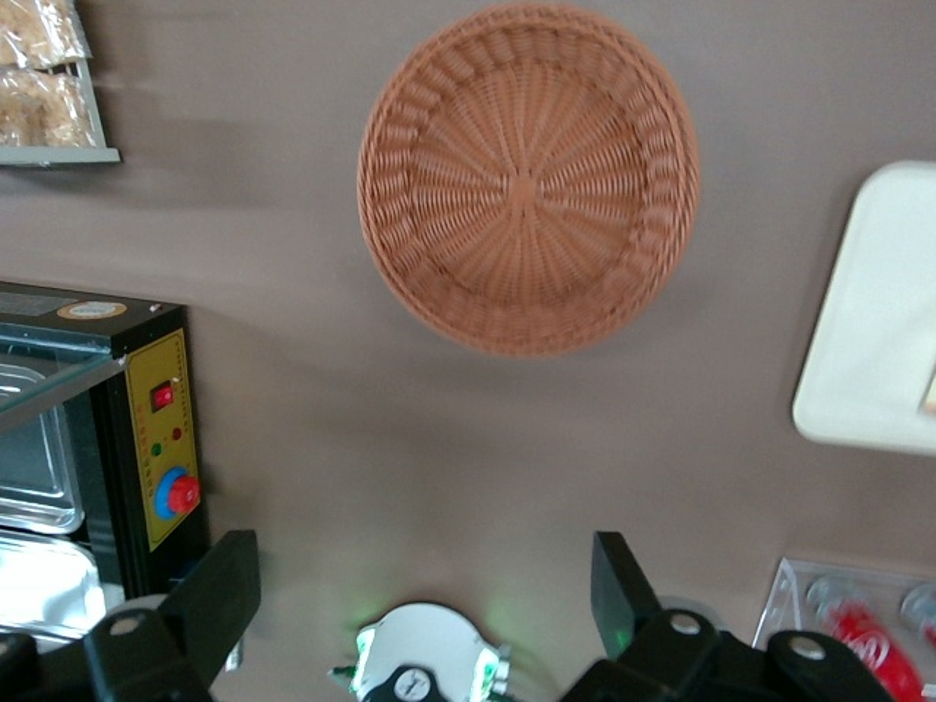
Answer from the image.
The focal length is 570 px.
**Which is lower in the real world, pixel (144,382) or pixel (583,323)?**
pixel (583,323)

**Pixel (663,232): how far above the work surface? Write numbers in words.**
four centimetres

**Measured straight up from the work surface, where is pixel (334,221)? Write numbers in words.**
zero centimetres

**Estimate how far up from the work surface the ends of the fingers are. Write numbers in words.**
forty-three centimetres

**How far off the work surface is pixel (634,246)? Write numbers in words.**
two centimetres

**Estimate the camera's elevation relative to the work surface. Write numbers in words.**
fifty-six centimetres

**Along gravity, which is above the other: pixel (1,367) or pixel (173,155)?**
pixel (1,367)

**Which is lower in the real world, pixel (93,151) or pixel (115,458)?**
pixel (93,151)

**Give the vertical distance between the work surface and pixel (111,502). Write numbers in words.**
thirteen centimetres

